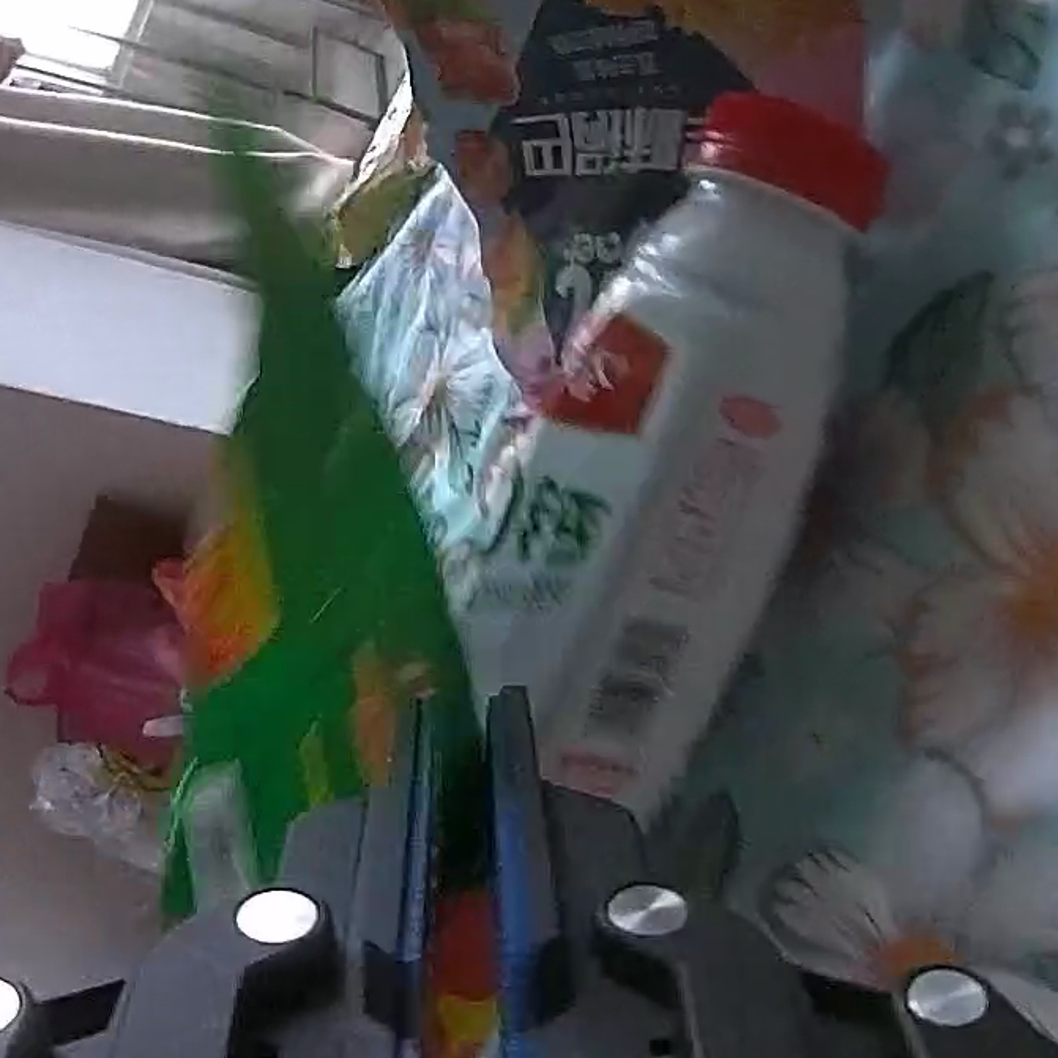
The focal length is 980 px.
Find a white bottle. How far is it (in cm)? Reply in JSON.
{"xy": [631, 563], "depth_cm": 18.4}
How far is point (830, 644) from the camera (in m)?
0.194
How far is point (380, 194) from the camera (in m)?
0.463
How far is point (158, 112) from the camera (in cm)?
145.9
